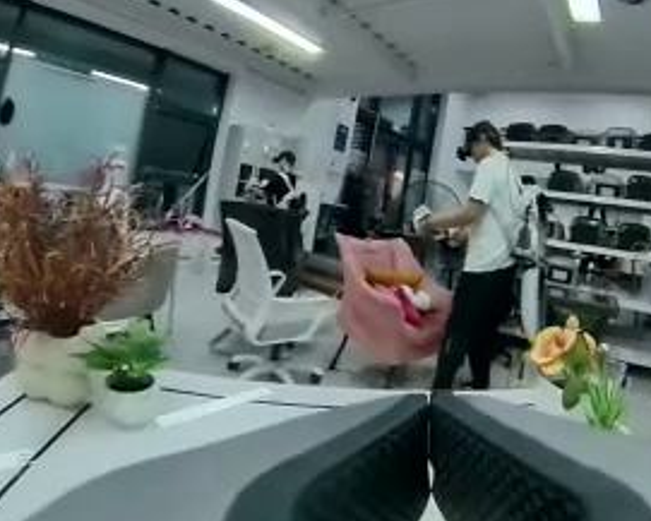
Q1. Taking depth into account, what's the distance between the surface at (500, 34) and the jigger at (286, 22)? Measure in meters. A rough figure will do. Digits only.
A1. not in the image

